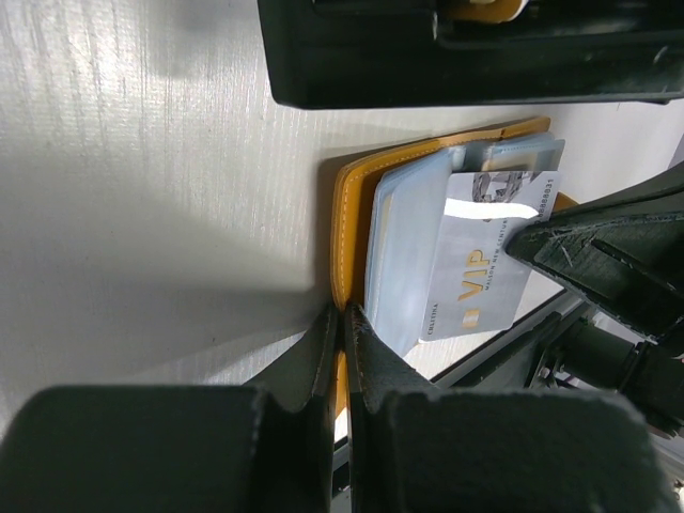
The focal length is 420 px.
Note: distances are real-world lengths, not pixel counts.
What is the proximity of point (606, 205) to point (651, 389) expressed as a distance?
1.037 ft

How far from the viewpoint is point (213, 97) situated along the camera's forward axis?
9.0 centimetres

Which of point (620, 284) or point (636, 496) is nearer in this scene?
point (636, 496)

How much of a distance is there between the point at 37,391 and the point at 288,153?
0.081m

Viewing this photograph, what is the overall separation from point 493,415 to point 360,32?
0.054m

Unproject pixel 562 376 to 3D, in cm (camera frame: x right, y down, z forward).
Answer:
(24.1, 12.4, 44.3)

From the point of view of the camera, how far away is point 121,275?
0.093 m

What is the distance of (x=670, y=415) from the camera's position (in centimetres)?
37.4

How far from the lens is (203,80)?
0.287ft

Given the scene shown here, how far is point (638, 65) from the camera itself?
0.197 ft

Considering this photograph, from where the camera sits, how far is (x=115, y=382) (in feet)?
0.340

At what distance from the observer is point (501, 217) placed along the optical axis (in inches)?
7.16

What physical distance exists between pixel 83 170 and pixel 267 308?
0.065 meters

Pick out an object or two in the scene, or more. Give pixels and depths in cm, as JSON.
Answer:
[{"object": "tan-orange folding wallet", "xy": [352, 204], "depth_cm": 13.0}, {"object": "white credit card", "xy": [481, 262], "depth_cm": 19.1}]

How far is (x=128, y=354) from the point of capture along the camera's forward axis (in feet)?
0.337

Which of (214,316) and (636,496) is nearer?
(636,496)

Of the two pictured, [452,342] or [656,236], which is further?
[452,342]

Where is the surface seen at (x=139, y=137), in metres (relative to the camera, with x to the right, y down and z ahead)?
(-0.041, -0.025, 0.084)
